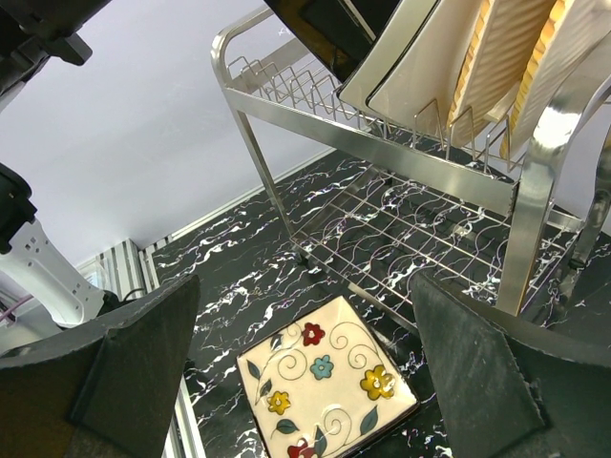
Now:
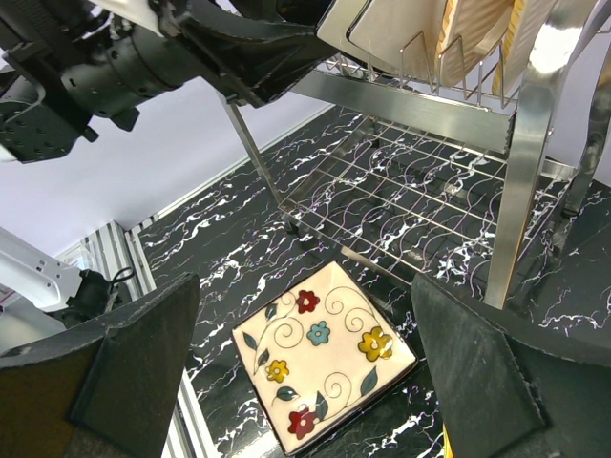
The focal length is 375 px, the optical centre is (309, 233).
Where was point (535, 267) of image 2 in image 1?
[540, 316]
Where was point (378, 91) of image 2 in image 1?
[390, 147]
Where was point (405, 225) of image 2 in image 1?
[413, 264]
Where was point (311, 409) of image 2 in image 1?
[310, 445]
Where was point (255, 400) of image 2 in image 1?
[254, 430]
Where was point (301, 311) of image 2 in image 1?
[305, 343]
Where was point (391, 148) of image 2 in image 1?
[403, 187]
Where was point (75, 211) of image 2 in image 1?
[94, 228]
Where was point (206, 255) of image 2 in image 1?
[216, 280]
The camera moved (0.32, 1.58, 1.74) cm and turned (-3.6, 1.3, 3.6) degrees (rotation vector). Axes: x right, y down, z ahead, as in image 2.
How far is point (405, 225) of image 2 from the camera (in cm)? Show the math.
In image 1: (413, 264)
Lens distortion: small
Corrected for the turn = (413, 264) rotated by (3.6, -1.3, -3.6) degrees = (405, 234)
Parallax in y = 234 − 225 = 9 px, too small to triangulate
Depth by eye ≈ 63.9 cm
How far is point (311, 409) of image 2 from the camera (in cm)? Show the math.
In image 1: (310, 445)
Lens distortion: small
Corrected for the turn = (310, 445) rotated by (3.6, -1.3, -3.6) degrees = (314, 415)
Parallax in y = 415 − 409 = 6 px, too small to triangulate
Depth by eye ≈ 49.2 cm
